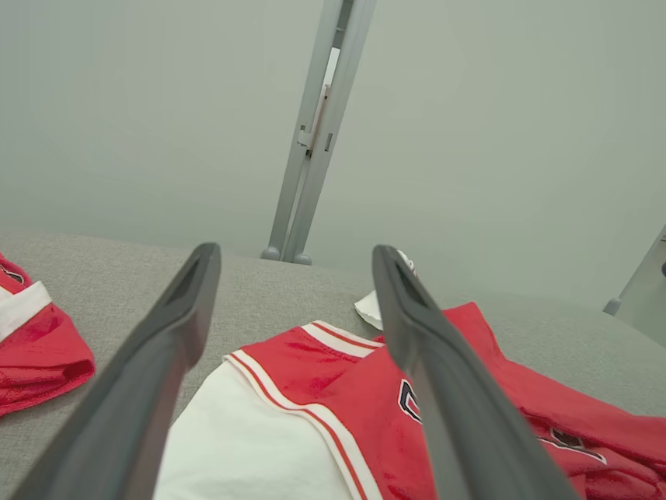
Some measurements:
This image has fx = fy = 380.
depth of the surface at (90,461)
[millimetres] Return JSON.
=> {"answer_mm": 51}
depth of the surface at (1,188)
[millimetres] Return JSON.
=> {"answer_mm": 612}
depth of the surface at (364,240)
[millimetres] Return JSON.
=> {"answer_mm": 855}
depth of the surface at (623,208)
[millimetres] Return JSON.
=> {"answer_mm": 1013}
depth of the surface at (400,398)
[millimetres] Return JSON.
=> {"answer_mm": 292}
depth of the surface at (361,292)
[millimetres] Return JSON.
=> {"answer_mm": 478}
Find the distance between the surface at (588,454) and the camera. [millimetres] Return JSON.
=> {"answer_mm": 287}
